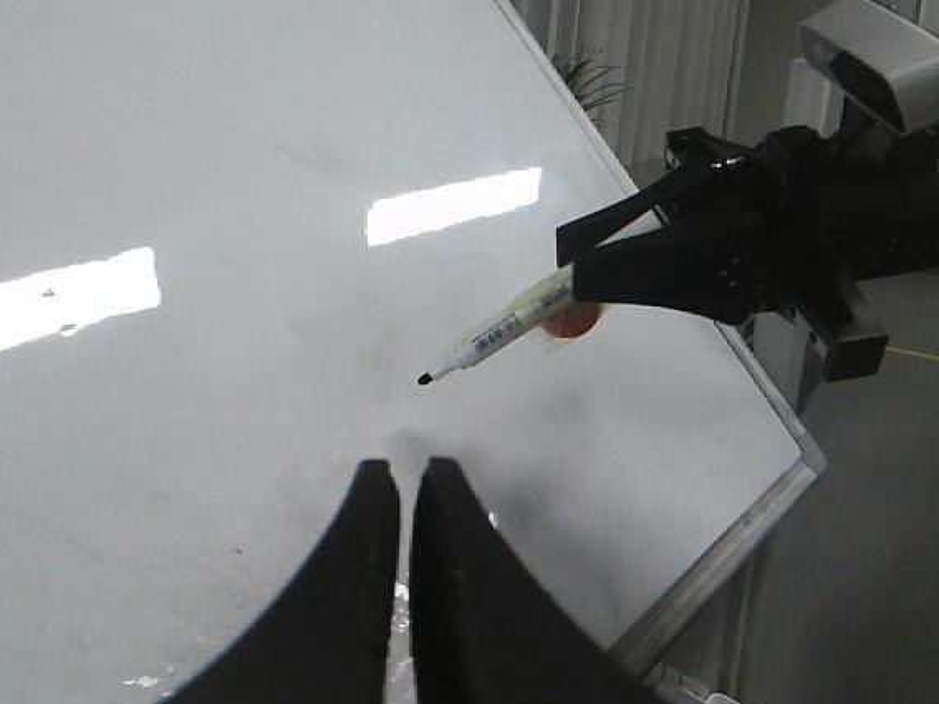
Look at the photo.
Determine whether the gripper is lined up with the white marker at pixel (x=499, y=335) to a tolerance of 40 mm. Answer yes or no. no
How far must the end effector move forward until its tips are level with the white marker at pixel (x=499, y=335), in millimeters? 235 mm
